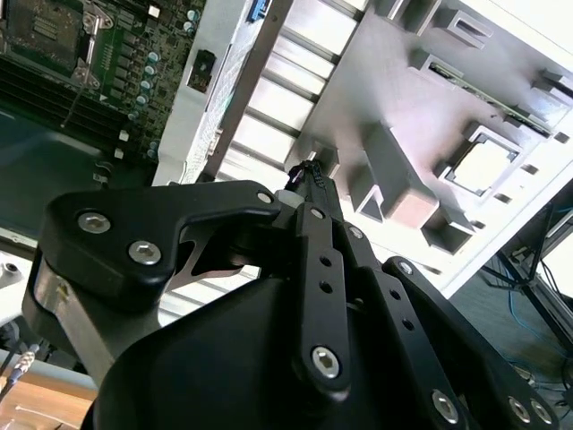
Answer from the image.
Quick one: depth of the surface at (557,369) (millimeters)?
~1834 mm

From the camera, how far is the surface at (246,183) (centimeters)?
~12.0 cm

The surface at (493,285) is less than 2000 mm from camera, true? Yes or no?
Yes

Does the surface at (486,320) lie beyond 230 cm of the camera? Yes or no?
No

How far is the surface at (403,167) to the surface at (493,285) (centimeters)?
~156.1 cm

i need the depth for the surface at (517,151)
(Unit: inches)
~13.5 in

